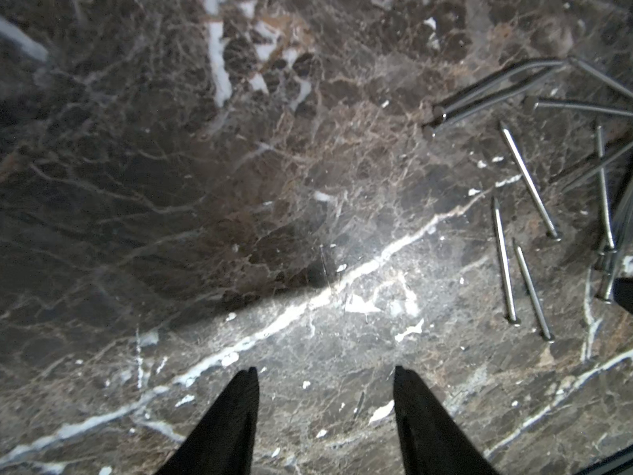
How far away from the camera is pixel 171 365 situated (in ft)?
0.41

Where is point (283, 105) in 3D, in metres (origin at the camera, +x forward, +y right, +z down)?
(0.106, -0.013, -0.049)

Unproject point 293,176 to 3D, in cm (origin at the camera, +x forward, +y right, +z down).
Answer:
(11.4, -1.0, -2.4)

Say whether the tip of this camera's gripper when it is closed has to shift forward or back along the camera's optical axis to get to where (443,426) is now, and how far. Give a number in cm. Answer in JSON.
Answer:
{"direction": "back", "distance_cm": 2.9}

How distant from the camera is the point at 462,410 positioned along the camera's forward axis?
17.1 cm

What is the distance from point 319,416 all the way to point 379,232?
0.331ft

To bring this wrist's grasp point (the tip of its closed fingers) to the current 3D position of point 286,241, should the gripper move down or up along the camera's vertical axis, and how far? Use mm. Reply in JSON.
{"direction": "up", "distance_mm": 47}

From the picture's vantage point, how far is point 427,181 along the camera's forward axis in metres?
0.13

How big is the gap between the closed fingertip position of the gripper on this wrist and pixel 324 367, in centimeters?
4.7

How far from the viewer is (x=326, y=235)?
0.12 metres

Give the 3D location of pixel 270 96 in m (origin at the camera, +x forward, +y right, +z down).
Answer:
(0.104, -0.018, -0.052)

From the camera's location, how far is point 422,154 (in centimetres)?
12.2

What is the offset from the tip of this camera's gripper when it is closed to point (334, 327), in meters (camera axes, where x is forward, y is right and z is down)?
(0.040, 0.005, -0.006)

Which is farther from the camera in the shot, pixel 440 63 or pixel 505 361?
pixel 505 361

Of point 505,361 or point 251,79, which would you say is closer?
point 251,79

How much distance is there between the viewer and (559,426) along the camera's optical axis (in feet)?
0.65

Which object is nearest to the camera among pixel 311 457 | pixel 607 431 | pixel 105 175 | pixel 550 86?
pixel 105 175

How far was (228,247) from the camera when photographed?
116mm

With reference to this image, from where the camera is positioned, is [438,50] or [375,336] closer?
[438,50]

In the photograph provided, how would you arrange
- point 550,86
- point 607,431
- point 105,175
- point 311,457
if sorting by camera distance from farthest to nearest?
point 607,431
point 311,457
point 550,86
point 105,175

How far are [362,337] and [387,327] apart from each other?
1.5 centimetres

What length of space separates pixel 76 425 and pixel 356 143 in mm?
169

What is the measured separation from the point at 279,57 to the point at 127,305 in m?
0.11

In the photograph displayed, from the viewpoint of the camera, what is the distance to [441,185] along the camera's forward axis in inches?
5.03

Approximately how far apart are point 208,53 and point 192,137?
2.8cm

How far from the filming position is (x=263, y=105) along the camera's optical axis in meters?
0.10

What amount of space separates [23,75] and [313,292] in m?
0.13
